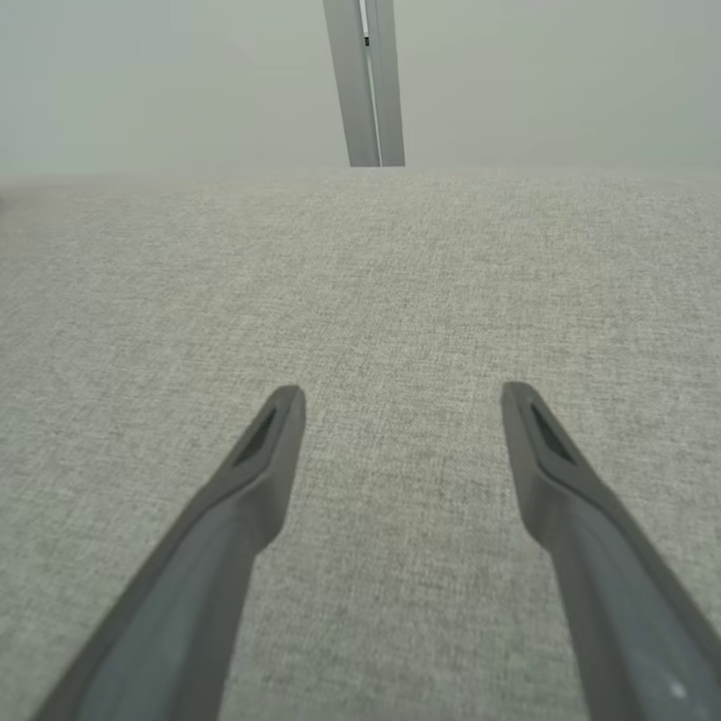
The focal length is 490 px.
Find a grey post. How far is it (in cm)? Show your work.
Pixel: (365, 80)
Edges: (336, 85), (398, 80)
Size in pixels = √((398 − 336)² + (85 − 80)²) = 62 px
True size ≈ 7.4 cm
Distance from the camera = focal length × true size ÷ size in pixels = 490 × 7.4 ÷ 62 = 58.5 cm
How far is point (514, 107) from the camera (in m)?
0.544
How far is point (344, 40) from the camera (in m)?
0.541
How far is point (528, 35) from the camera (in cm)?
49.5
